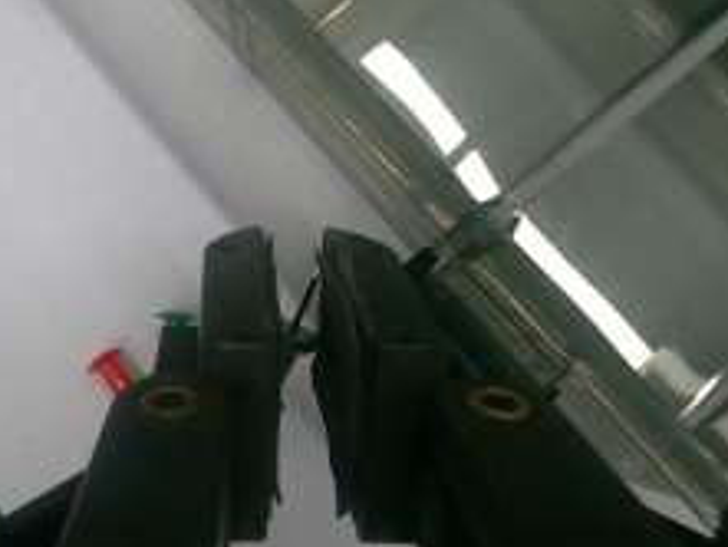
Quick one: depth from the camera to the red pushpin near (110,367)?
I'd say 0.116 m.
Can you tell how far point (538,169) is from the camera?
0.132 m or so.
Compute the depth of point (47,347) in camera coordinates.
Approximately 0.120 m.
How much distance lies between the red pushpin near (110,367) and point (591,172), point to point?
Roughly 0.090 m in a straight line.
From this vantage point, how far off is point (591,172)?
0.134 m from the camera.
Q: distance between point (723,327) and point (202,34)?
Somewhere around 0.105 m.
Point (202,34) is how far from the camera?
Close to 0.131 m.
